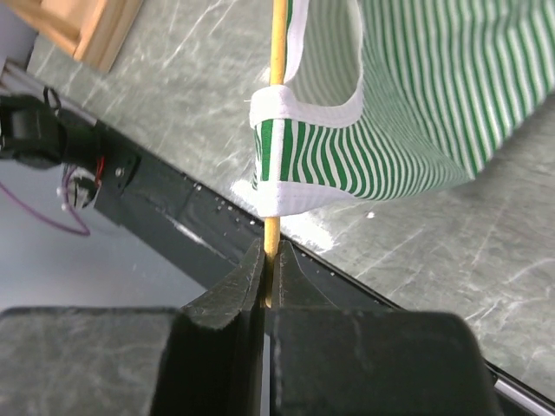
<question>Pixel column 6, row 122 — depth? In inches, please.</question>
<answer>15.9 inches</answer>
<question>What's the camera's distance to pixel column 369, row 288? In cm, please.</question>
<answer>39.0 centimeters</answer>
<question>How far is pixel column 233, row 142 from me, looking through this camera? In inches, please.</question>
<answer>18.1 inches</answer>
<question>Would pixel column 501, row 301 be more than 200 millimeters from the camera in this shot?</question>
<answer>yes</answer>
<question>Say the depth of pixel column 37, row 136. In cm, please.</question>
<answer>42.8 centimeters</answer>
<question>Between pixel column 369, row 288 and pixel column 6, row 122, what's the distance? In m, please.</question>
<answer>0.474 meters</answer>
